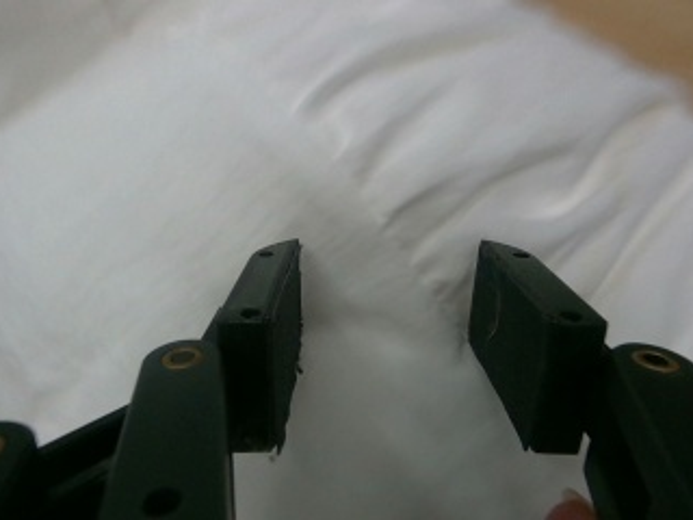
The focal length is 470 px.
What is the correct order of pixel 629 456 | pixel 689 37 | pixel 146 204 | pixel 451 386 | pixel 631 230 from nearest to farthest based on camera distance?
pixel 629 456
pixel 451 386
pixel 631 230
pixel 146 204
pixel 689 37

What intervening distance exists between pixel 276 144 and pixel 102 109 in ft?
0.269

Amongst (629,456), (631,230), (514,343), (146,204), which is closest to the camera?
(629,456)

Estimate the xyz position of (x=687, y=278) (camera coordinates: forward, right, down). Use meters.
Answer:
(0.129, 0.093, 0.005)

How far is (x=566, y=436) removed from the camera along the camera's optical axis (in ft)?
0.254

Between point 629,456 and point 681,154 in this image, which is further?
point 681,154

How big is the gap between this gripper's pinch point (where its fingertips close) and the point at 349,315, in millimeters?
30

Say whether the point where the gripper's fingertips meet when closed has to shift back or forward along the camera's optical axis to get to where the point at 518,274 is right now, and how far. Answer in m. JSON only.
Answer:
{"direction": "back", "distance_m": 0.021}

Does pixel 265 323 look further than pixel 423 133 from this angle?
No

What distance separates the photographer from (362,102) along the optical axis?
0.183 metres

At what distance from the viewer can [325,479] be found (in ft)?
0.359

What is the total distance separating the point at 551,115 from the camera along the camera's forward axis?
0.563ft

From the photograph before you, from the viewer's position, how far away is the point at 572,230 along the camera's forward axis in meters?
0.146

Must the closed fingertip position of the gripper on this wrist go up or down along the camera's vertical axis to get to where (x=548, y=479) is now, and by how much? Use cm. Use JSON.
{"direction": "down", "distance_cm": 4.3}

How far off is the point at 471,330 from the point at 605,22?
0.595ft

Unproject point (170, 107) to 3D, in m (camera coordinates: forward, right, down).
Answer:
(0.194, -0.073, -0.063)

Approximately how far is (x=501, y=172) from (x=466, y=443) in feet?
0.306

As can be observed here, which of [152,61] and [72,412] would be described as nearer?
[72,412]

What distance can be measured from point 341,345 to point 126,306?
2.78 inches

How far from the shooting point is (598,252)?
14.1cm

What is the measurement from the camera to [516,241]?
0.146 metres

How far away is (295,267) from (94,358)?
71 millimetres

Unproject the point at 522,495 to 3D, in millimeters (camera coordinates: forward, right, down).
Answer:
(104, 39, 52)

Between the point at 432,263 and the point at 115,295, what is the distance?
0.335 ft

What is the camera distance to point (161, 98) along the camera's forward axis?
0.648 ft

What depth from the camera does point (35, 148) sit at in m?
0.189

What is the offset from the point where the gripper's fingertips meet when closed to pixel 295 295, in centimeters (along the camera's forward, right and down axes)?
(-0.1, -2.0, 0.2)
